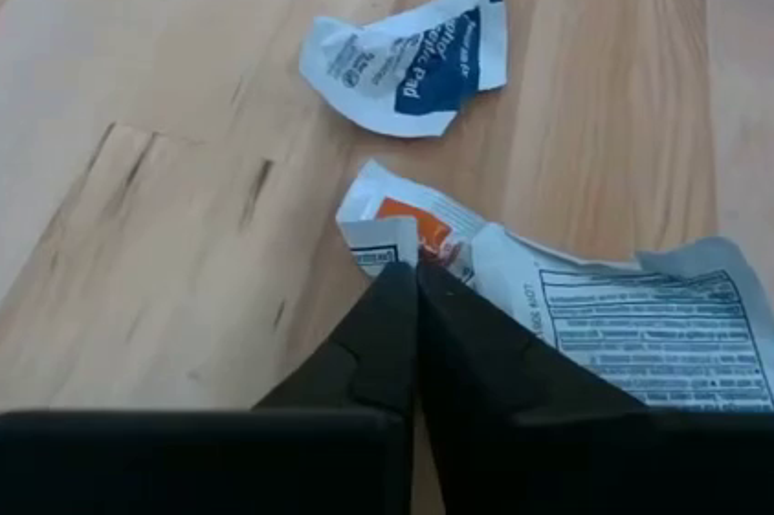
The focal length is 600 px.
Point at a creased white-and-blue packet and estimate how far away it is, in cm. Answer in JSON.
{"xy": [406, 54], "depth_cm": 13.6}
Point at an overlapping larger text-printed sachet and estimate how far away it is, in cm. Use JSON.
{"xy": [650, 334], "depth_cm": 10.4}
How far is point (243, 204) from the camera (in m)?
0.121
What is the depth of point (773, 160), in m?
0.128
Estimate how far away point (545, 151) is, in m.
0.128
